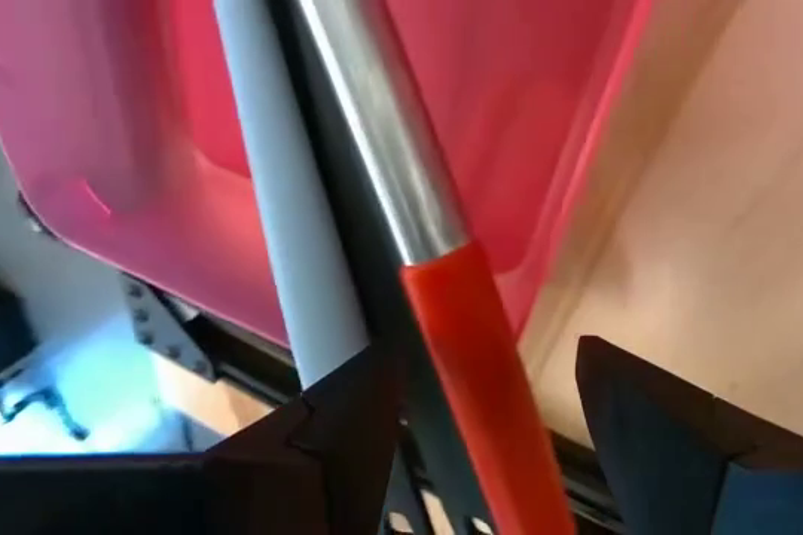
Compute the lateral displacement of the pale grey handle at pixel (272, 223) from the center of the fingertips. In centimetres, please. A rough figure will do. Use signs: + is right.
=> -5
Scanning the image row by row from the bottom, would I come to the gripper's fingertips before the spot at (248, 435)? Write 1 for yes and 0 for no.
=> 0
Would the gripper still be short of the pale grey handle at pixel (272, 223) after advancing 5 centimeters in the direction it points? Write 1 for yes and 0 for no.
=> 0
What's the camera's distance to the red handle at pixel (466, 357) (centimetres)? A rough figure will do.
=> 11
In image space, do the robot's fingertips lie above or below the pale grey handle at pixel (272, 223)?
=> below
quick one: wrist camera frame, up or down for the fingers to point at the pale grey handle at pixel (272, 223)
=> up
